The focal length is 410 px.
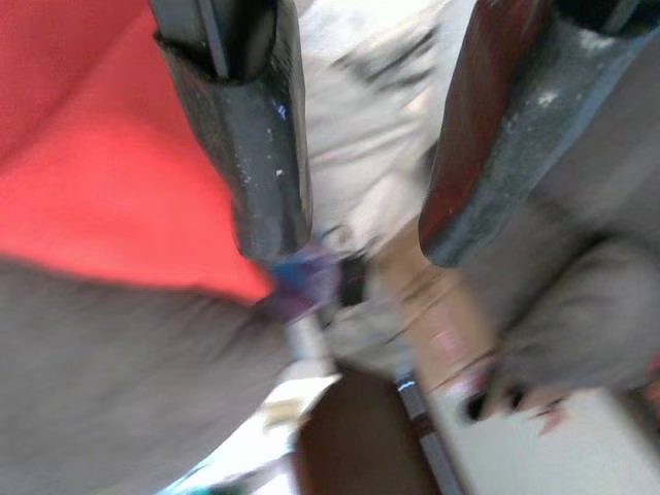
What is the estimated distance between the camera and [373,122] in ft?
2.804

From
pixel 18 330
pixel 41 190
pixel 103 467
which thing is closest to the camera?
pixel 41 190

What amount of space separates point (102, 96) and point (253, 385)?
0.855 ft

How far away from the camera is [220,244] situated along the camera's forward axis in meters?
0.319

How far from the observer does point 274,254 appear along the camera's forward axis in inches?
3.56

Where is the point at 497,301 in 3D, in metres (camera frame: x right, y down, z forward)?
(0.319, 0.093, 0.777)

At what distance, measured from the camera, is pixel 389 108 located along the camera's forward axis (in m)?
0.842

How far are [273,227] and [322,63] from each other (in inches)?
29.03

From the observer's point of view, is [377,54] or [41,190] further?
[377,54]

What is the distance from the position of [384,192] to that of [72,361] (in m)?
0.829

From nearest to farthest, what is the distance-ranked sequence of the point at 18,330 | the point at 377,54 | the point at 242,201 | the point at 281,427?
1. the point at 242,201
2. the point at 18,330
3. the point at 377,54
4. the point at 281,427

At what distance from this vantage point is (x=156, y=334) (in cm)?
31.2

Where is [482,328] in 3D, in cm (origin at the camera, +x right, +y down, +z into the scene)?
(34.0, 17.0, 91.5)

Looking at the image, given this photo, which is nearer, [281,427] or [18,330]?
[18,330]

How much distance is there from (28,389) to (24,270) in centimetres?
10.0

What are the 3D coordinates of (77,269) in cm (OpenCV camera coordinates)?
(-17.7, 1.1, 28.2)

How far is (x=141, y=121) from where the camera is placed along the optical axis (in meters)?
0.283

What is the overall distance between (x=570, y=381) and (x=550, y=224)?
290 millimetres

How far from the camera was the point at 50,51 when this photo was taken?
0.260m

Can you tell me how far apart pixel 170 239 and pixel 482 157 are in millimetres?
274

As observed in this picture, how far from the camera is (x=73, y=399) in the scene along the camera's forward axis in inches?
12.55

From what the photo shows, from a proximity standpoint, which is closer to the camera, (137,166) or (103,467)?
(137,166)

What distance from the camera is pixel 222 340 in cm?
33.9
